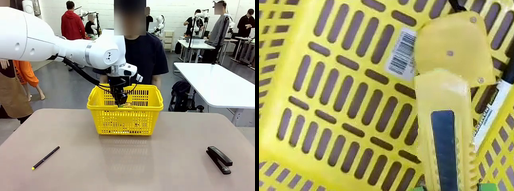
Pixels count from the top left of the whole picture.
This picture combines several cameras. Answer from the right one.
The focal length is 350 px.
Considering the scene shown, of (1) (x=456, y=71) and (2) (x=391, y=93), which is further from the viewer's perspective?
(2) (x=391, y=93)

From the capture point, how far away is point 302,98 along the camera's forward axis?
30.4 cm

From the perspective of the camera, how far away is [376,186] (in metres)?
0.314

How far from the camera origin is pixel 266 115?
1.008ft

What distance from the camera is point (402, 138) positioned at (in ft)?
0.977

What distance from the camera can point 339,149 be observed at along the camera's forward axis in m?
0.311

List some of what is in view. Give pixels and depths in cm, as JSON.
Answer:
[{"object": "white marker", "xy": [509, 75], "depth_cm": 25.9}, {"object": "barcode label", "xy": [403, 53], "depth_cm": 27.8}, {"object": "yellow-and-black utility knife", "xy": [451, 129], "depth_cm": 12.9}]

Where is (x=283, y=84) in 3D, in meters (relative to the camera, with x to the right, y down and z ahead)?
(-0.093, -0.010, 0.303)

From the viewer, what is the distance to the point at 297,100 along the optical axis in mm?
307

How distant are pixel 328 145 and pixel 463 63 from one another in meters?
0.145

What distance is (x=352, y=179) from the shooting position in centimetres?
31.6

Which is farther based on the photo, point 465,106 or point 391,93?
point 391,93

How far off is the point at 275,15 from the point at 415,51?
0.110 metres

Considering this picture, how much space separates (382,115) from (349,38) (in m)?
0.071

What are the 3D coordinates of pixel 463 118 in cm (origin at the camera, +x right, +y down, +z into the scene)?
(2.9, 0.9, 12.7)

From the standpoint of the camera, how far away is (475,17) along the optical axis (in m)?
0.243

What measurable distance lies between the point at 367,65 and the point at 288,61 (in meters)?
0.071
